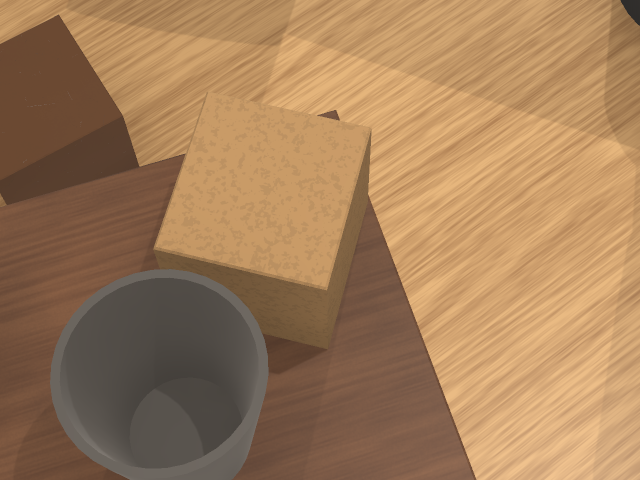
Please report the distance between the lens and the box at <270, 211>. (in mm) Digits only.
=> 422
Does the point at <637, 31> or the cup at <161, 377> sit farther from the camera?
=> point at <637, 31>
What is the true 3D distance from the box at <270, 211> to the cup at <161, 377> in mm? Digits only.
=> 81
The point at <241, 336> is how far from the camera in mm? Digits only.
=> 403
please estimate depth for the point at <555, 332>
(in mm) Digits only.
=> 541
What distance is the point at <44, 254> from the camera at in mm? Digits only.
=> 486
